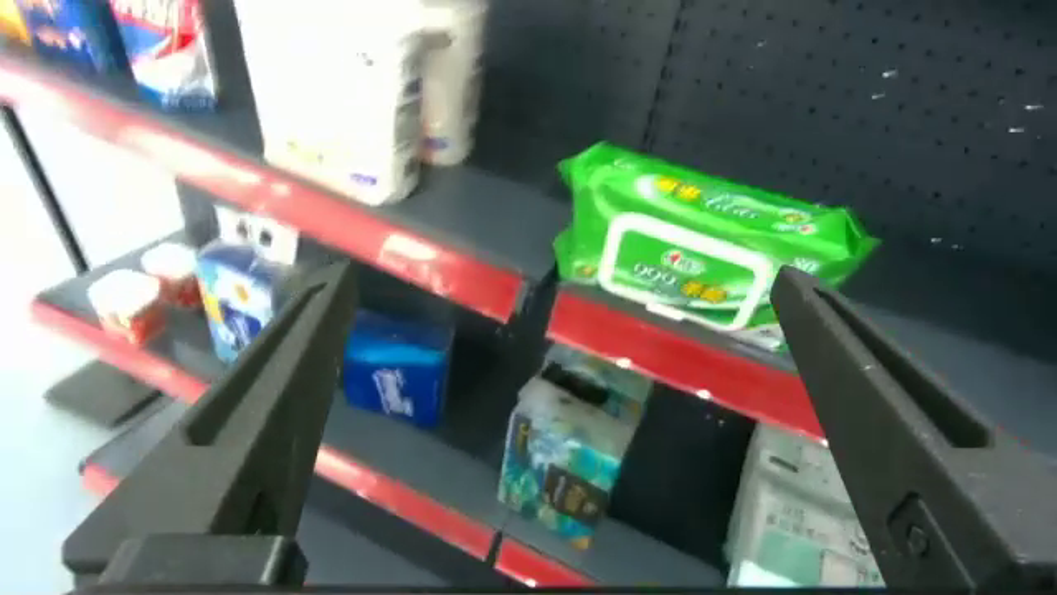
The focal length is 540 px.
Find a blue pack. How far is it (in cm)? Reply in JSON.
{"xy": [71, 25], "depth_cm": 61.2}
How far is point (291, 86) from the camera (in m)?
0.464
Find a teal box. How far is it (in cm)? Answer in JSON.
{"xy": [567, 438], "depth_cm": 58.8}
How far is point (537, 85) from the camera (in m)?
0.673
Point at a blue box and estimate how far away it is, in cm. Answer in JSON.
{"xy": [398, 352], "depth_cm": 72.6}
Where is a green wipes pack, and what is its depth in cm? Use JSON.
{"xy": [681, 238], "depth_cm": 37.7}
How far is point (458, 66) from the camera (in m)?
0.516
